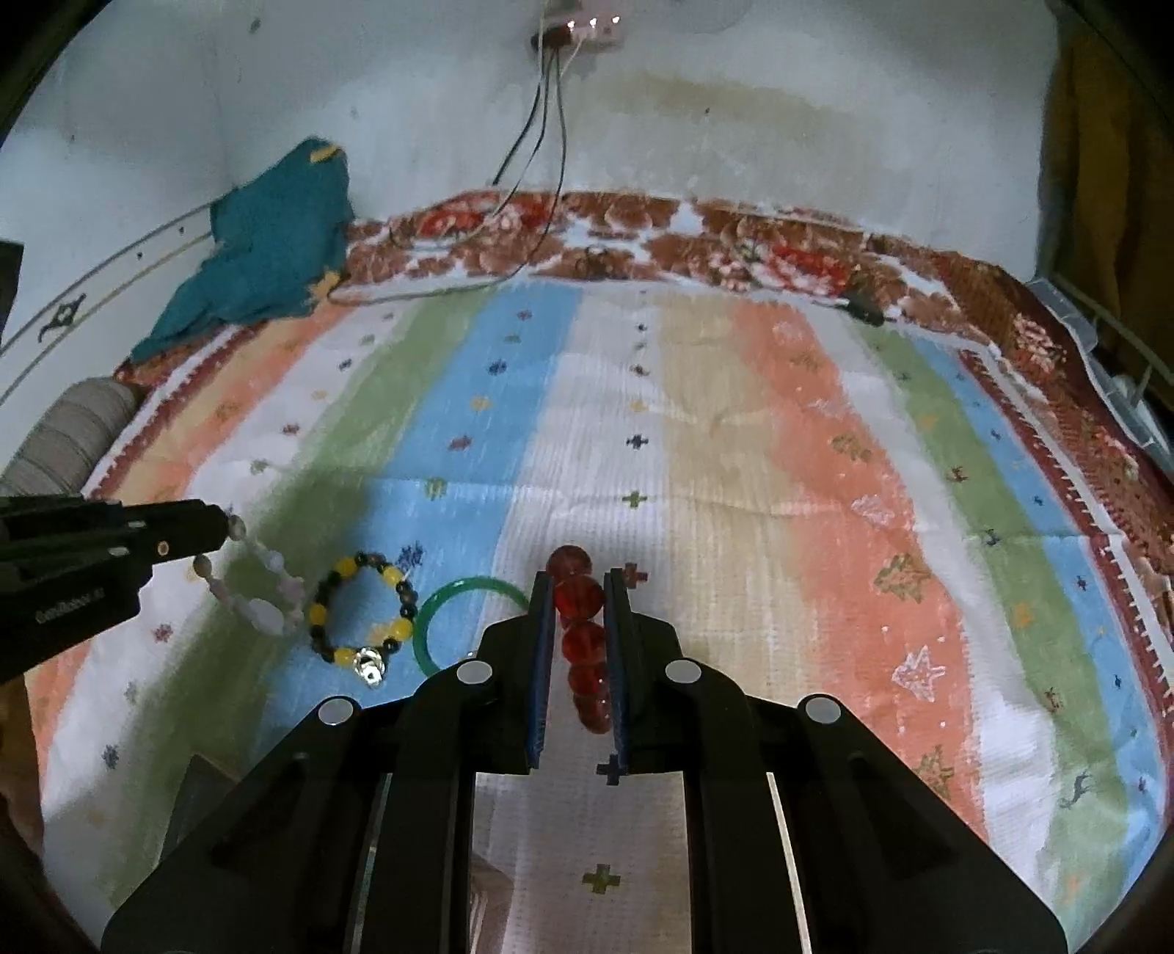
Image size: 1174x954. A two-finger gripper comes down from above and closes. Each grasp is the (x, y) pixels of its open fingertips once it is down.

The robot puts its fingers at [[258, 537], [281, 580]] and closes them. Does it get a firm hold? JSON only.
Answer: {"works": false, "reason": "slips"}

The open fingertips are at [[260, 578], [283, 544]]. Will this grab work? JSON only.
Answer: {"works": true}

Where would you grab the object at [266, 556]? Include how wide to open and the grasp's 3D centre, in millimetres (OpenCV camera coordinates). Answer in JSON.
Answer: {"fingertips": [[254, 574], [280, 542]], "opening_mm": 33, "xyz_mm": [-230, 56, 263]}

